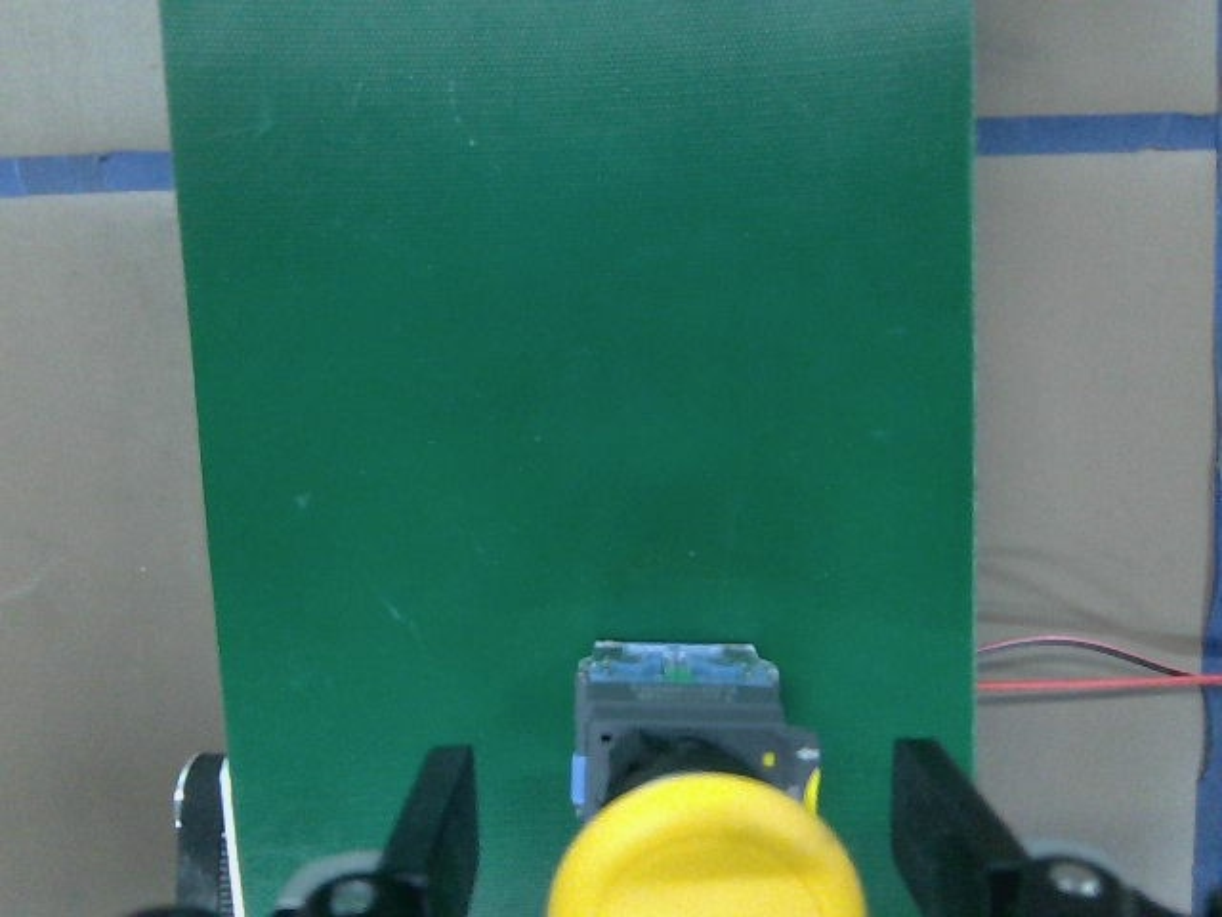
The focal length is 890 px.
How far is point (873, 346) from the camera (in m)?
0.167
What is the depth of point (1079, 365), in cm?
24.1
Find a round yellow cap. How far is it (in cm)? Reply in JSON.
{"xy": [711, 845], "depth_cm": 13.7}
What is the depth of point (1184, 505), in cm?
24.5
